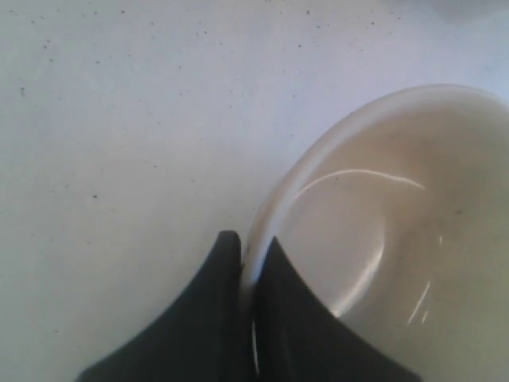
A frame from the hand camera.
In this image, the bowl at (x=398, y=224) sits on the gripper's right.
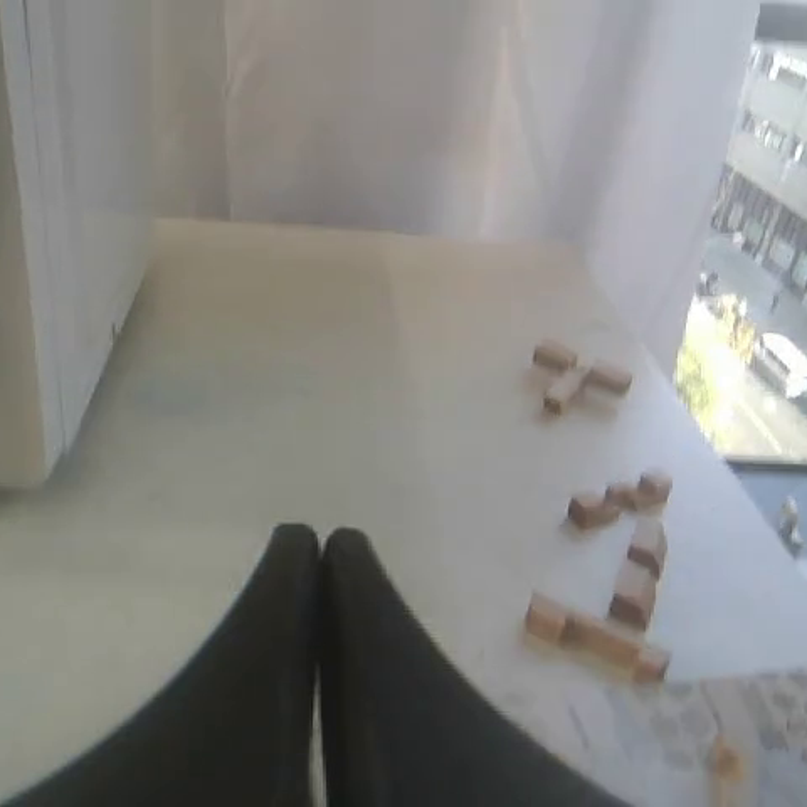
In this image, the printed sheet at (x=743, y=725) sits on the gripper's right.
